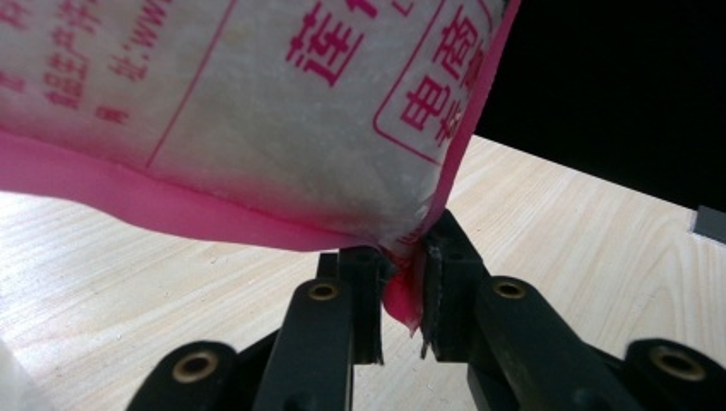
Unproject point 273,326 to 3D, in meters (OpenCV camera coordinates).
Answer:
(-0.037, 0.051, 0.155)

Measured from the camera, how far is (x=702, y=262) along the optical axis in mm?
217

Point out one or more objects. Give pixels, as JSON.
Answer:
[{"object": "bag", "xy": [257, 120]}]

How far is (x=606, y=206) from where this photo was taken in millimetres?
260

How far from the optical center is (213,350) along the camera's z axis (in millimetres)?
61

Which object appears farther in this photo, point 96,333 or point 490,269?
point 490,269

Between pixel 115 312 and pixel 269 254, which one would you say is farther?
pixel 269 254

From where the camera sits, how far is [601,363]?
0.052 m

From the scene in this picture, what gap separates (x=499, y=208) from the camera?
0.247 meters

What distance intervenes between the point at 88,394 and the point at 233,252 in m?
0.081

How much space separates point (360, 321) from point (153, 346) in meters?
0.106

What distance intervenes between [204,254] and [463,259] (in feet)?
0.492

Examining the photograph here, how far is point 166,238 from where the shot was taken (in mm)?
194

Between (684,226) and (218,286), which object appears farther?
(684,226)

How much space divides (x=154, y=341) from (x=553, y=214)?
0.778ft

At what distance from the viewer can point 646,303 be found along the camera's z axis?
0.604ft

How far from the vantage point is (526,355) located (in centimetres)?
5.4

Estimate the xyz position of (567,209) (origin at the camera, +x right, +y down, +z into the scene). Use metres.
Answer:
(0.142, 0.003, 0.253)
